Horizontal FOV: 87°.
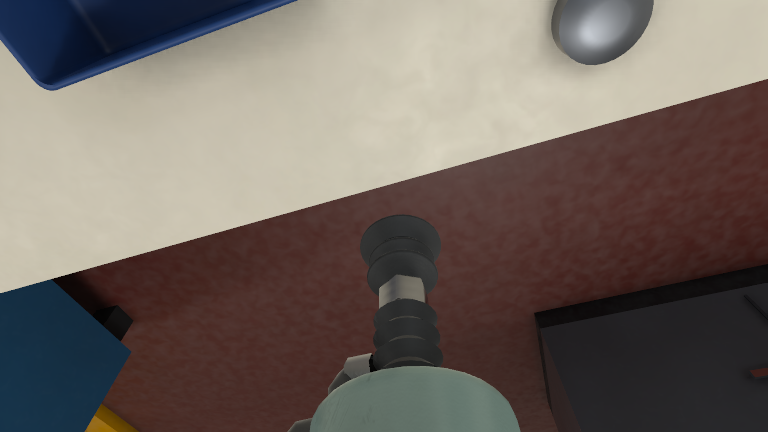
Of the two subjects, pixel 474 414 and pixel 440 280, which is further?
pixel 440 280

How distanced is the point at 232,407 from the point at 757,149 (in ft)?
7.823

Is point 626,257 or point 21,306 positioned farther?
point 626,257

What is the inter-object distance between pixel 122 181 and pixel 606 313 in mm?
1647

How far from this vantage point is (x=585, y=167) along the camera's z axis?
1.259m

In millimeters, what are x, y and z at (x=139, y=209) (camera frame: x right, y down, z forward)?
(-263, -7, 433)

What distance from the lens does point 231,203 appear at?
0.429 metres

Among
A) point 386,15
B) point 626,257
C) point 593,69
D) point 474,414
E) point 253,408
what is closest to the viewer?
point 474,414

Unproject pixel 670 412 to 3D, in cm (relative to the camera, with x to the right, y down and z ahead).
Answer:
(87.1, 59.8, 122.5)

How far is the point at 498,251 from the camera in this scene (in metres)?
1.456

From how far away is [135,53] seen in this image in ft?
0.854

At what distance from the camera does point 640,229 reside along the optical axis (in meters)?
1.403

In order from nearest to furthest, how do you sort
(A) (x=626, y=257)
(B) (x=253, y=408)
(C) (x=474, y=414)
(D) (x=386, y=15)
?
(C) (x=474, y=414), (D) (x=386, y=15), (A) (x=626, y=257), (B) (x=253, y=408)

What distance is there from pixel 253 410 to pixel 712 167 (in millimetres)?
2200

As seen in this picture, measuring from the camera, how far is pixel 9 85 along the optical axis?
355 mm

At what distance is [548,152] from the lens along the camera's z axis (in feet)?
4.029

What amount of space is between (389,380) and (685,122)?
1.446 meters

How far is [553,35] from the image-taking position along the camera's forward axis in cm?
33.2

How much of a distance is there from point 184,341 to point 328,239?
0.869m

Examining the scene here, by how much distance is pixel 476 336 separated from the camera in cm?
173.4

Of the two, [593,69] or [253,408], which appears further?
[253,408]

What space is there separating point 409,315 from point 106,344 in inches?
68.96

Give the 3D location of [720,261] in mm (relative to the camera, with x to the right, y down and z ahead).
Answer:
(1247, 169, 1493)
